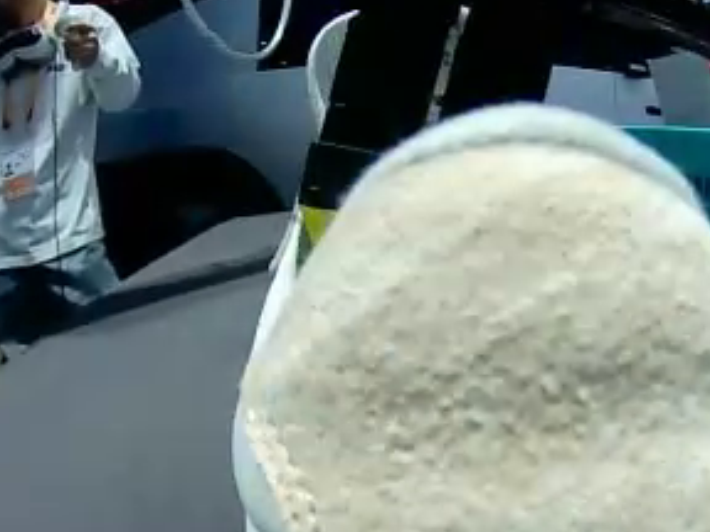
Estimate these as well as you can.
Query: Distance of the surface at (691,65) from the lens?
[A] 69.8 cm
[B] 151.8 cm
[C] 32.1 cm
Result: A
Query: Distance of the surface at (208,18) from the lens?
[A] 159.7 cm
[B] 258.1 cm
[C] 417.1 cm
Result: B
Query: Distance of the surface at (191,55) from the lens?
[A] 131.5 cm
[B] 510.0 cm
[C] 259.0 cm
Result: C
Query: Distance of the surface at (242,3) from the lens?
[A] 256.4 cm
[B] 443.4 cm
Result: A
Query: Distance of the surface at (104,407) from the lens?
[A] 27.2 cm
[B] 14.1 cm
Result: A
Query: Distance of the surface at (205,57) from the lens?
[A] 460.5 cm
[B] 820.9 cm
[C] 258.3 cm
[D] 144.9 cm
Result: C
